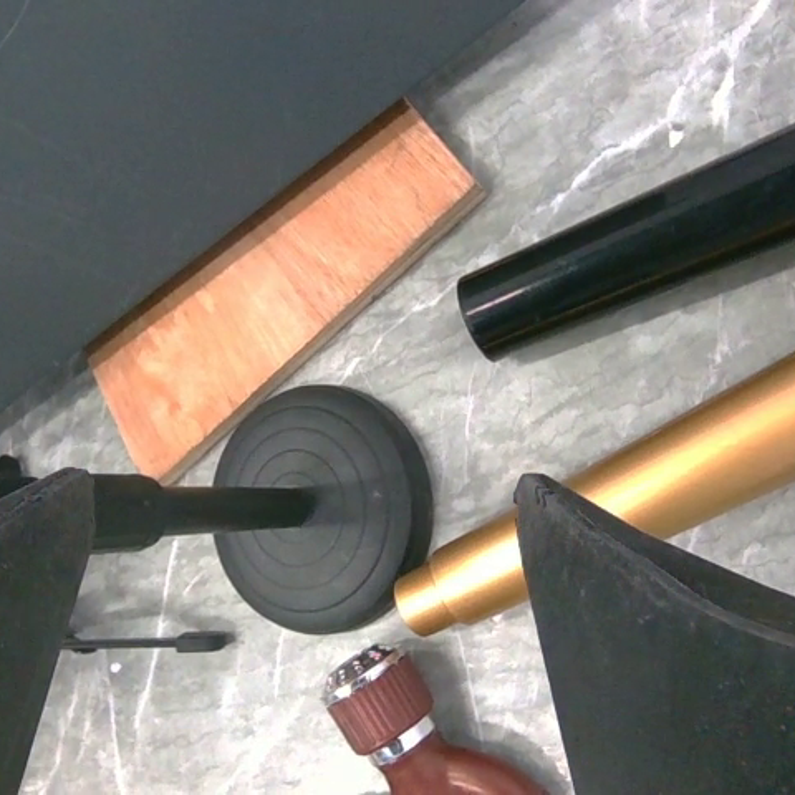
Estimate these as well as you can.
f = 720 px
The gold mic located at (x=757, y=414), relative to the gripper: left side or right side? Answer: Right
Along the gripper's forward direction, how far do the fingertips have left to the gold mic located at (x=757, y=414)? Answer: 5.2 cm
